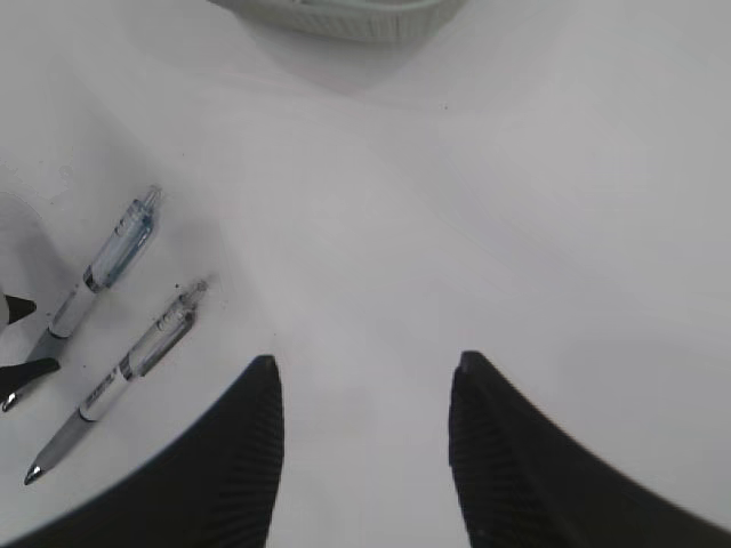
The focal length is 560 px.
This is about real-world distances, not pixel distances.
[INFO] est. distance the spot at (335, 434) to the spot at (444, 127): 173 mm
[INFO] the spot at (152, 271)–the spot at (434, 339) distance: 156 mm
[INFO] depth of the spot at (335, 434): 303 mm
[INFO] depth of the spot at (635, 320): 285 mm
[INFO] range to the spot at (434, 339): 295 mm
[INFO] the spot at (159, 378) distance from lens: 308 mm
